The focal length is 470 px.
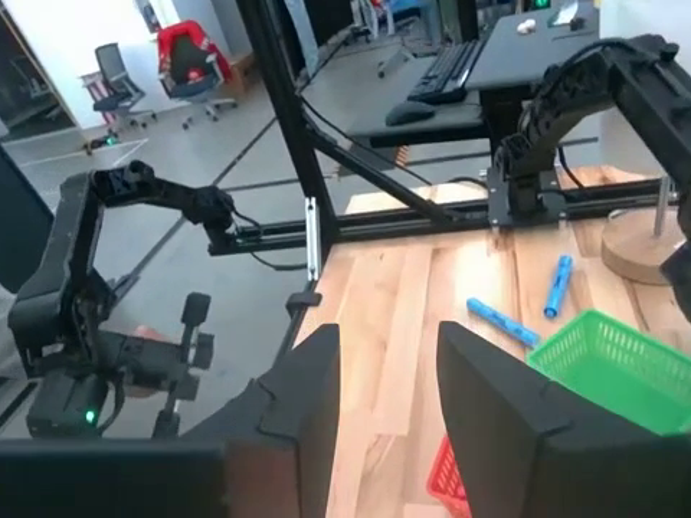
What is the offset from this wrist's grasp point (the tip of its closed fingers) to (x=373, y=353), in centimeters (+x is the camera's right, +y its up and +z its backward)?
(2.9, -11.4, -54.6)

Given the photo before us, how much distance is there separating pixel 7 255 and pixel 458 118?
6.653 feet

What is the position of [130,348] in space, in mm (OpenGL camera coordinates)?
(-218, -91, -470)

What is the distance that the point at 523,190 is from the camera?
2.542ft

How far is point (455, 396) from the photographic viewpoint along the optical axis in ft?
0.303

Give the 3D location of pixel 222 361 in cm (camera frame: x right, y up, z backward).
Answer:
(-51.8, -43.3, -195.9)

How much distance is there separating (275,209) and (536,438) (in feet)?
9.574

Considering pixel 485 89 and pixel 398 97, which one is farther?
pixel 398 97

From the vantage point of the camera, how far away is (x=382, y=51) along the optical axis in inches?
192.38

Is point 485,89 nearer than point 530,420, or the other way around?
point 530,420

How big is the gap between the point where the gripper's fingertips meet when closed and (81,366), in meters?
0.416

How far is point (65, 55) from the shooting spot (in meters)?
5.000

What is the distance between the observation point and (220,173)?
11.776 feet

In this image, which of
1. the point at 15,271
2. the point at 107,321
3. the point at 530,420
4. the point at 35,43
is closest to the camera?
the point at 530,420

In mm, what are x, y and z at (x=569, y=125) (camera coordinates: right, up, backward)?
(268, 159, -555)

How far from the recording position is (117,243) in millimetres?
3098

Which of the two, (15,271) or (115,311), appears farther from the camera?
(115,311)

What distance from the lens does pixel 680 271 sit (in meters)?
0.340

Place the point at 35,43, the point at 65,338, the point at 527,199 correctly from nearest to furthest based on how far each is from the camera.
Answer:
the point at 65,338, the point at 527,199, the point at 35,43

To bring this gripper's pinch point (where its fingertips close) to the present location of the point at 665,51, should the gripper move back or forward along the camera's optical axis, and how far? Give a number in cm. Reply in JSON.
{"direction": "forward", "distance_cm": 26.2}

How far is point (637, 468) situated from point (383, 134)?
115.5 cm

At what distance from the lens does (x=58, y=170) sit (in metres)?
4.550

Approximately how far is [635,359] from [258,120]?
4.333 metres

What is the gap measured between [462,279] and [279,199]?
2.411 metres

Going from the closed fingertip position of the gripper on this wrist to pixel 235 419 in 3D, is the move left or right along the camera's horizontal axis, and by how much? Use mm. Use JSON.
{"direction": "left", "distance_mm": 25}

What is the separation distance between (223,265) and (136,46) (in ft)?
12.067

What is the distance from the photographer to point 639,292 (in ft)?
2.026
